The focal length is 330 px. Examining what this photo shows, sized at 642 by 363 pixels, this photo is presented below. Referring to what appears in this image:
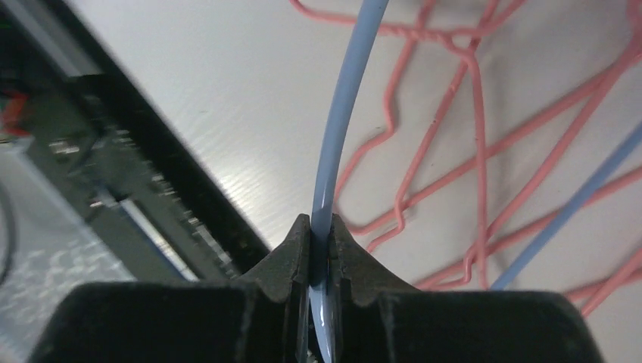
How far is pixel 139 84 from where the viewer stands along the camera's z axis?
0.228 metres

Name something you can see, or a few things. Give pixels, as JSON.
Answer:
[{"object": "blue hanger", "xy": [341, 113]}]

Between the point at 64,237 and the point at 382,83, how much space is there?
346 mm

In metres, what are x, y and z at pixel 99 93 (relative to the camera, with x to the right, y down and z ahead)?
(-0.169, -0.067, 0.244)

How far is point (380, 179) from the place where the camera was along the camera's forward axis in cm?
19.9

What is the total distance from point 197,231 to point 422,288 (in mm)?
177

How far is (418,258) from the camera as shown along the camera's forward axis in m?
0.212

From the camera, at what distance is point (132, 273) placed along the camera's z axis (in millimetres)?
314

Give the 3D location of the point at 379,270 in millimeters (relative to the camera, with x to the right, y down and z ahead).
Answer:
(14, 23, 84)

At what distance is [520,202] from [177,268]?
0.272 meters

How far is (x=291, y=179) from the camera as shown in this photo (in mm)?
219

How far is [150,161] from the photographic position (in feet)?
0.825

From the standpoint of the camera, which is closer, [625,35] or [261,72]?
[625,35]

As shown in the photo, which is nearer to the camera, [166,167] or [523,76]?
[523,76]

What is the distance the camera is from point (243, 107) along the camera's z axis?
209mm

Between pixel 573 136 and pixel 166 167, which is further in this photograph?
pixel 166 167

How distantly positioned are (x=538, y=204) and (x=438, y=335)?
17.9 centimetres

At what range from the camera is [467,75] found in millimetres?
162
